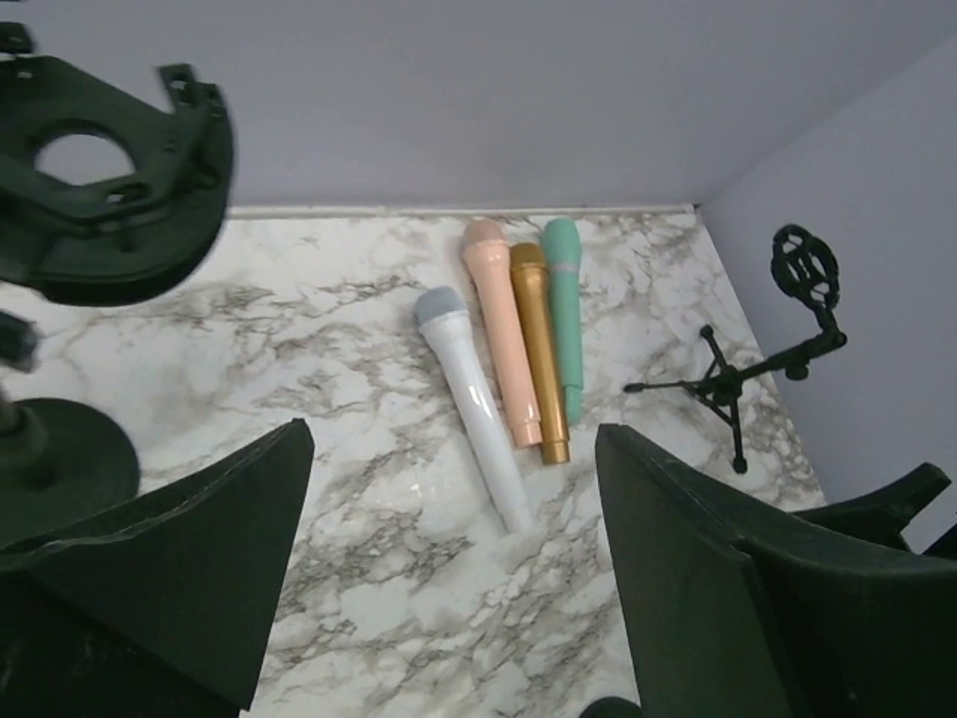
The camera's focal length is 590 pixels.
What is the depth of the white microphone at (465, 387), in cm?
53.2
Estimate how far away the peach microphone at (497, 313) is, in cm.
60.0
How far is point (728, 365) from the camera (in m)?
0.762
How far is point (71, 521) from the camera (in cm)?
36.5
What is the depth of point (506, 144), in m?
0.566
